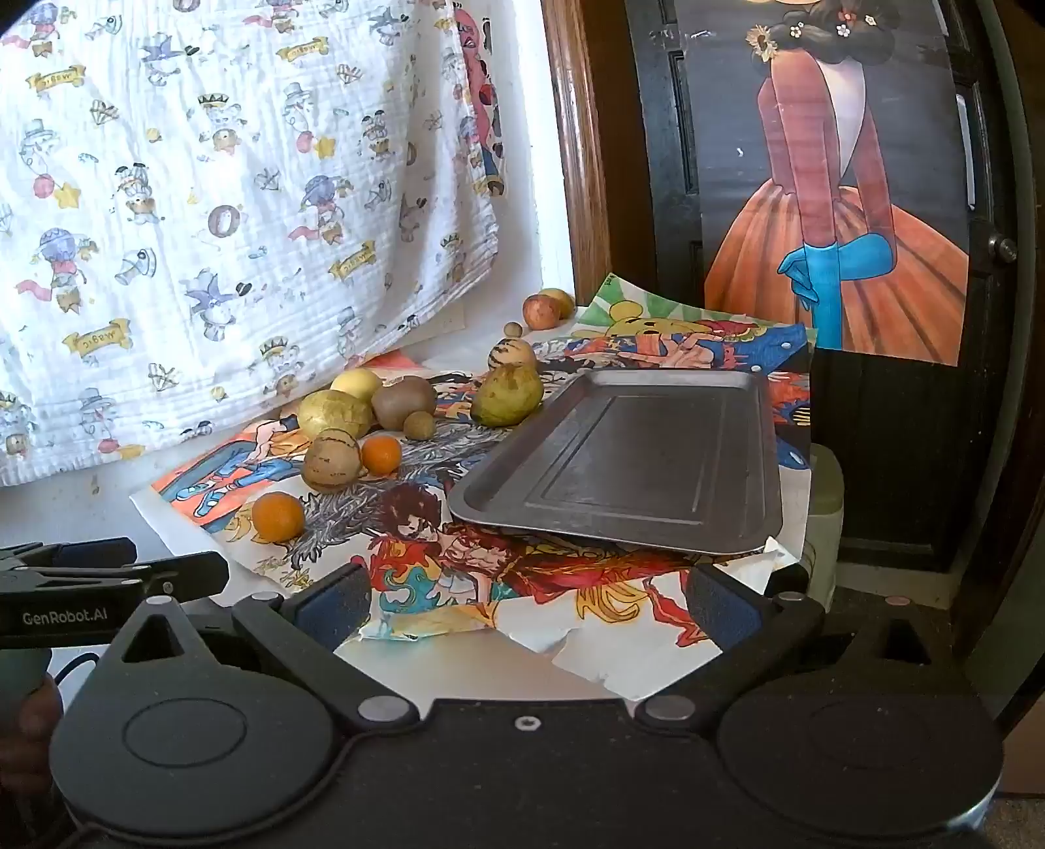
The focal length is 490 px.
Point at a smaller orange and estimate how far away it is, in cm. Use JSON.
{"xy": [381, 453], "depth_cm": 36.8}
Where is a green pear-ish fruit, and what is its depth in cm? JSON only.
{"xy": [506, 395], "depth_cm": 42.1}
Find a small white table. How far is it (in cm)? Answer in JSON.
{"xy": [456, 680], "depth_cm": 19.8}
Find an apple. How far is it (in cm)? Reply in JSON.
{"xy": [541, 310], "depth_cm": 77.0}
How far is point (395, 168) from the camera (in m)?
0.527
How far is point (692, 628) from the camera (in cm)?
16.0
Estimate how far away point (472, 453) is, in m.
0.390
